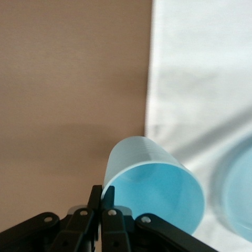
**Looking from the camera, how much further away is the point at [17, 96] than the cup located at [153, 181] in centimeters?**
roughly 3.5 cm

**Figure out whether the point at [76, 156] or the point at [156, 230] is nearer the camera.**
the point at [156, 230]

**At what distance from the camera does the point at [249, 126] appear in centimeters?**
roughly 28.0 cm

**Measure the straight-line distance from the cup located at [153, 181] to the point at [249, 126]. In centimeters, please.**
roughly 15.6 cm

**What is the distance between the camera and the point at [169, 12] in centimeters?**
roughly 24.3 cm

**what is distance of the point at [36, 84] to the camera
In centimeters, please.**
roughly 26.0 cm

**what depth is the point at [37, 156] at
In centimeters, please.**
roughly 28.5 cm

